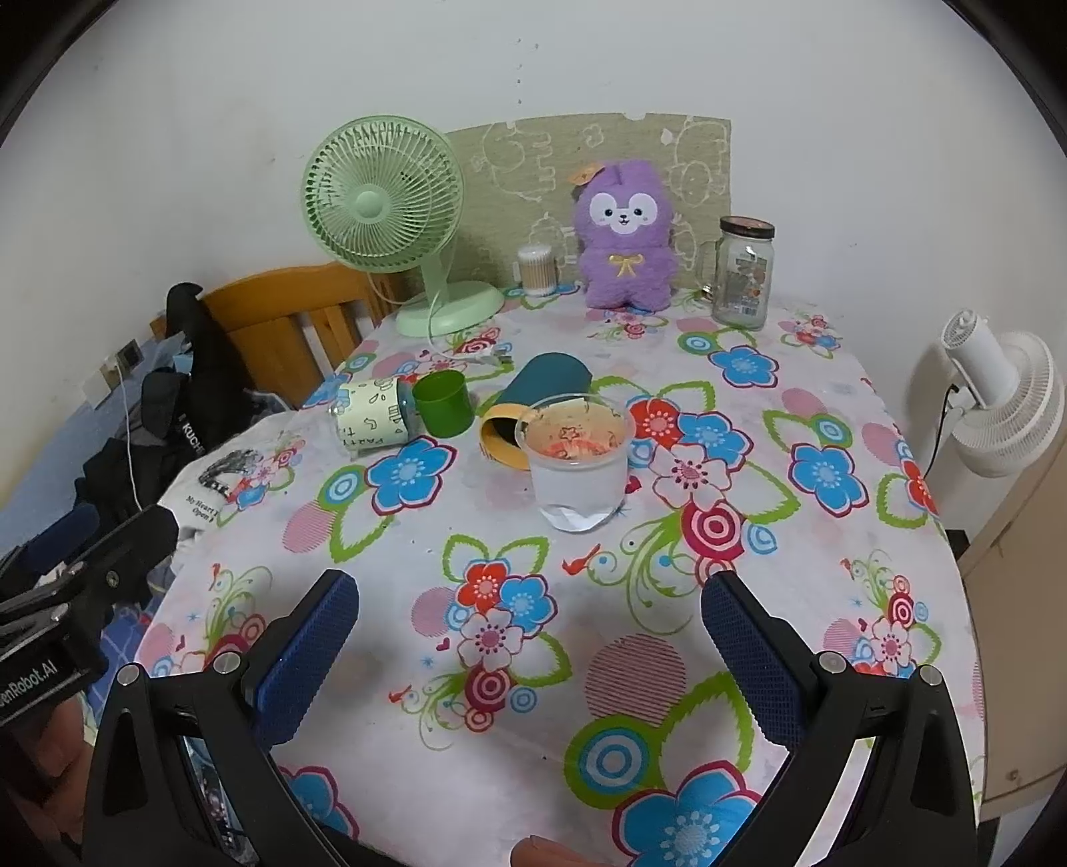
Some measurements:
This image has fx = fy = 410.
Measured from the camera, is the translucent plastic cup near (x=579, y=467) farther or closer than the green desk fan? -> Closer
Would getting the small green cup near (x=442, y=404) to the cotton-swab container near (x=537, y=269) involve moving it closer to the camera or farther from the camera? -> Farther
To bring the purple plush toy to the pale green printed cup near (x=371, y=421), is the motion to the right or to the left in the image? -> Left
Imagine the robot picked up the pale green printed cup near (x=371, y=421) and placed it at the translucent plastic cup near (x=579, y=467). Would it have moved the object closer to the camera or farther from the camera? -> Closer
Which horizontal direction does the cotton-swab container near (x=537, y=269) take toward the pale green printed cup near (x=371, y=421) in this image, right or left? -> Left
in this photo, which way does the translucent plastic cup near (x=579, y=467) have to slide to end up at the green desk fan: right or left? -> Left
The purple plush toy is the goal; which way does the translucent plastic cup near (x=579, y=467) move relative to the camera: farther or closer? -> Farther
